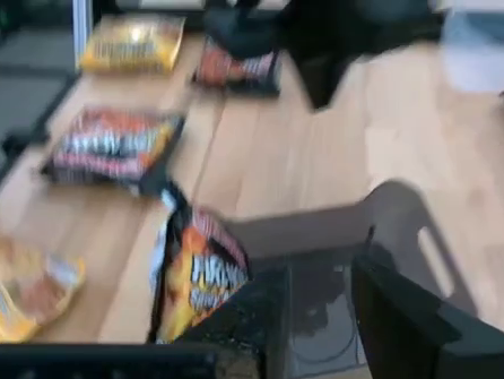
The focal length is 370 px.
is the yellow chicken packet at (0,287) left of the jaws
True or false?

True

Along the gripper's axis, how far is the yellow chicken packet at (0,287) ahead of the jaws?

Approximately 16.4 centimetres.

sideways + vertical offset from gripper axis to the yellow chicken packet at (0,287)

25.1 centimetres to the left / 11.6 centimetres down.

